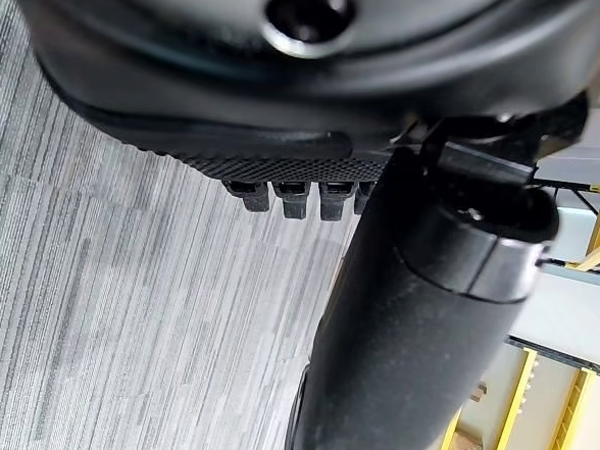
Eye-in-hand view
[request] Depth check: is the surface at column 416, row 341 in front of the surface at column 14, row 47 from the camera's point of view?
[reply] yes
[request] I want to know how far the surface at column 416, row 341 is from the surface at column 71, row 197. In centimetres, please. Reply in plain English.
[reply] Straight-line distance, the surface at column 416, row 341 to the surface at column 71, row 197: 68.1 centimetres.
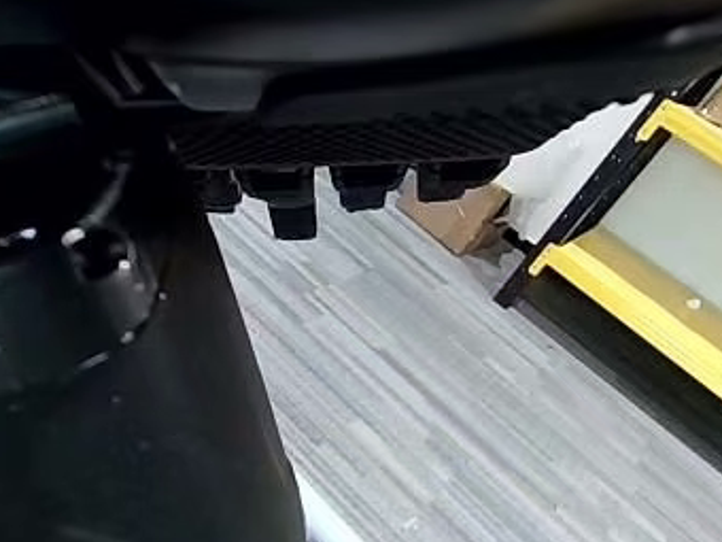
[request] Depth check: is the surface at column 468, row 128 in front of the surface at column 561, row 421 from the camera's point of view?
[reply] yes
[request] I want to know how far the surface at column 338, row 460 is from the surface at column 247, row 534. In centimetres, please. Reply in plain English.
[reply] Straight-line distance, the surface at column 338, row 460 to the surface at column 247, row 534: 90.4 centimetres.
